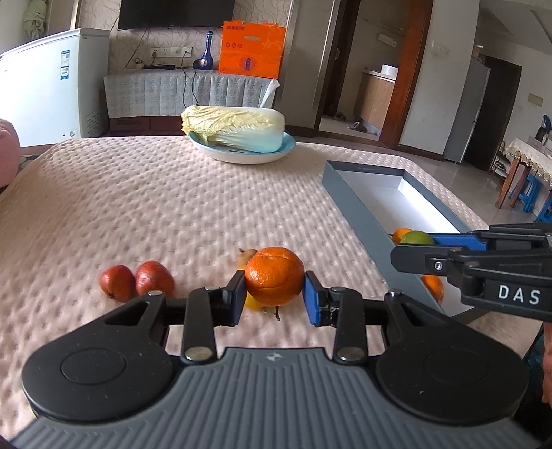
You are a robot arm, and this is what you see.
Relative to the surface at 392,339, the surface at 249,310 is further back by one hundred thirty-two millimetres.
Looking through the camera, the surface at 199,214 is about three hundred two millimetres away.
When the surface at 465,283 and the surface at 87,124 are compared by camera distance, the farther is the surface at 87,124.
In this photo, of the surface at 199,190 and the surface at 149,125, the more distant one is the surface at 149,125.
The segment joining the surface at 199,214 and the surface at 392,339 has a length of two hundred sixty-seven millimetres.
A string stretched from the surface at 465,283 to the surface at 87,124 would measure one thousand nine hundred eighty millimetres.
